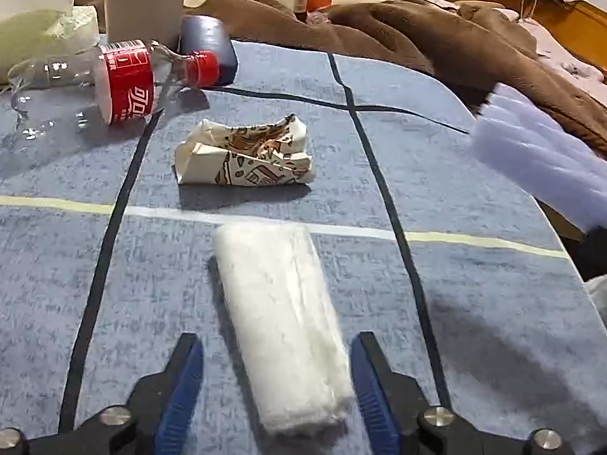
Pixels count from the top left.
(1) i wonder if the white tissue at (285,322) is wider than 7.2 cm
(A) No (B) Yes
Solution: A
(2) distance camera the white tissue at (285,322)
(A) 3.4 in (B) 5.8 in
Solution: B
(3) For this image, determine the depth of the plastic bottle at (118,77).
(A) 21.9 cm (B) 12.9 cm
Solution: A
